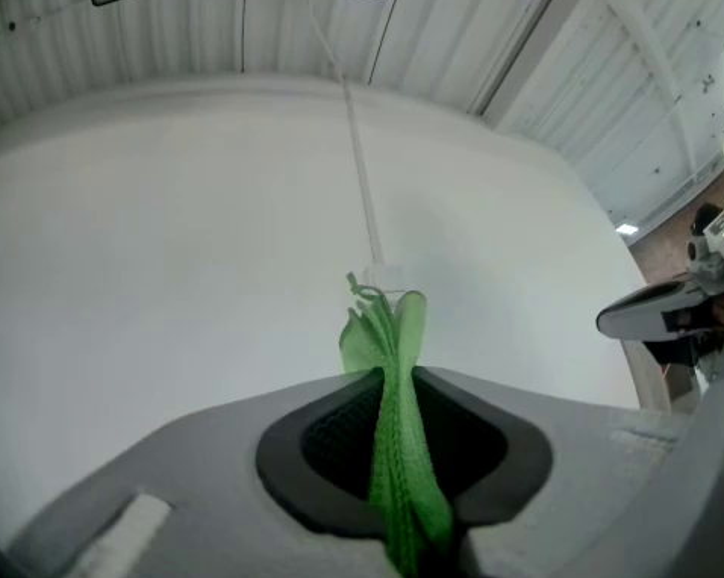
Question: For this image, determine the depth of the point at (476,147).
Answer: 93.7 centimeters.

Question: Which object, the point at (327,58) or the point at (585,114), has more distance to the camera?
Answer: The point at (585,114).

Question: How far is the point at (211,129) from where the picture was taken?
Answer: 61.8 centimeters.

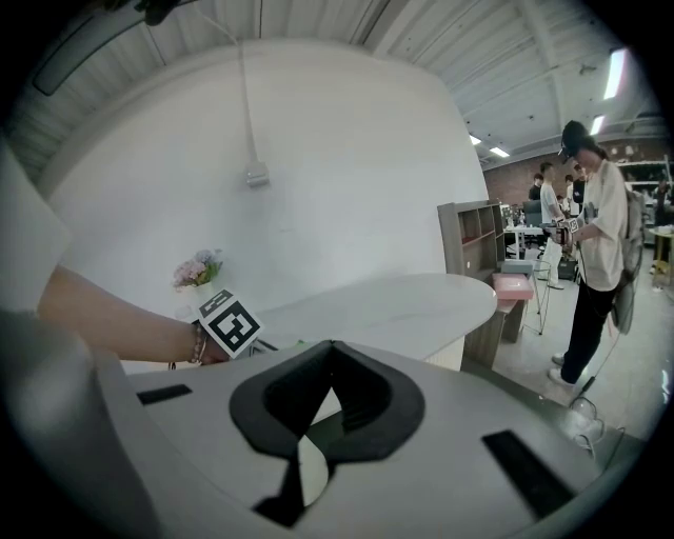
Question: For this image, determine the depth of the point at (441,173).
Answer: 91.4 centimeters.

Question: Which object, the point at (311,374) or the point at (338,185), has more distance to the camera?
Answer: The point at (338,185).

Question: How far is the point at (359,412) from where the picture was taken?
Answer: 7.2 centimeters.

